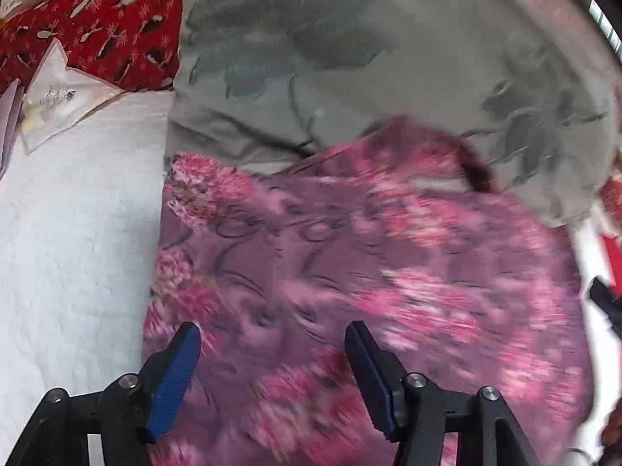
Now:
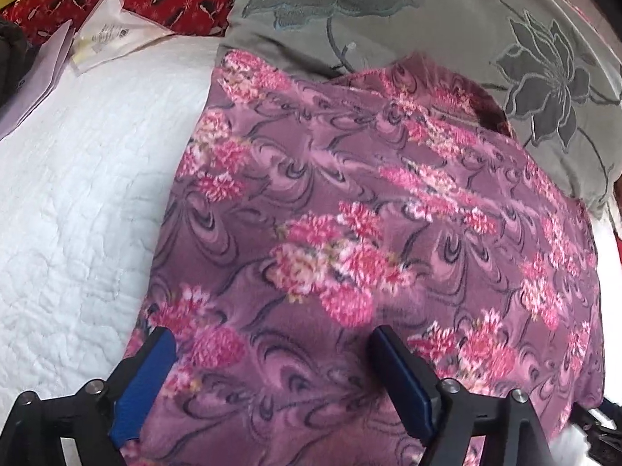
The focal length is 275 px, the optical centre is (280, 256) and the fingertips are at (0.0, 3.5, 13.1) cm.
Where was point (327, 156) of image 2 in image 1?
[300, 288]
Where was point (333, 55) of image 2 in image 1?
[298, 130]
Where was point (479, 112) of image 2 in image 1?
[464, 166]
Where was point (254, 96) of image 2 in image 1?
[213, 214]
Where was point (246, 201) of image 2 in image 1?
[220, 356]
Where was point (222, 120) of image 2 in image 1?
[180, 260]
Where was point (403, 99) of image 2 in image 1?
[382, 180]
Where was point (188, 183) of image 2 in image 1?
[158, 341]
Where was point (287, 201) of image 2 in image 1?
[262, 355]
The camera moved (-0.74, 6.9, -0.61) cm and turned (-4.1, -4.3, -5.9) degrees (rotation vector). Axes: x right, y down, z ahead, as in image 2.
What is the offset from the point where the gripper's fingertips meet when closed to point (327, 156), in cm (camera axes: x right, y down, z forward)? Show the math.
In image 1: (300, 288)
Lens distortion: small
Without the rotation = (300, 288) rotated by (4.1, 4.3, 5.9) degrees = (318, 271)
Shift in y = 271 - 156 = 115 px
Pixels from centre = 271 - 256 = 15 px
Depth = (focal length * move down - pixels from centre * move ahead) / shift = (275 * 6.9 - 15 * (-0.61)) / 115 = (1897.5 - (-9.15)) / 115 = 1906.65 / 115 = 16.6 cm
Right of the camera: about 3.0 cm
Down from the camera: about -6.4 cm
From the fingertips = (right, down, depth) - fingertips = (3.0, -6.4, 16.6) - (0.0, 3.5, 13.1) = (3.0, -9.9, 3.5) cm
Between the fingers? no
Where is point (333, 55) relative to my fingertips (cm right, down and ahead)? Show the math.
In image 1: (298, 130)
Lens distortion: too large to triangulate
Depth: about 19.9 cm
Right of the camera: about 4.8 cm
Down from the camera: about -18.4 cm
From the fingertips = (right, down, depth) - fingertips = (4.8, -18.4, 19.9) - (0.0, 3.5, 13.1) = (4.8, -21.9, 6.8) cm
Between the fingers? no
